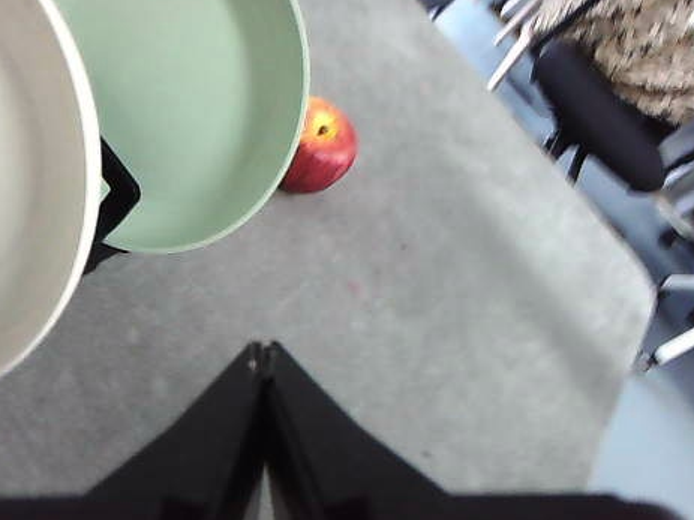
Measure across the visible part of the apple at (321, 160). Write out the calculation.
Real size ≈ 7.2 cm
Edge pixels: (311, 191), (338, 108)
Size in pixels = √((338 - 311)² + (191 - 108)²) = 87 px
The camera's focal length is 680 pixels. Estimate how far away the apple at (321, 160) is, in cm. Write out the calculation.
Depth = focal length × real size / size in pixels = 680 × 7.2 / 87 = 56.3 cm
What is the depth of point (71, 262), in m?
0.26
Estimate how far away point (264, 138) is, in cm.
37.1
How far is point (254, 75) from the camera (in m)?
0.37
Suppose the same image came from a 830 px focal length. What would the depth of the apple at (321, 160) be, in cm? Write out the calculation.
Depth = focal length × real size / size in pixels = 830 × 7.2 / 87 = 68.7 cm
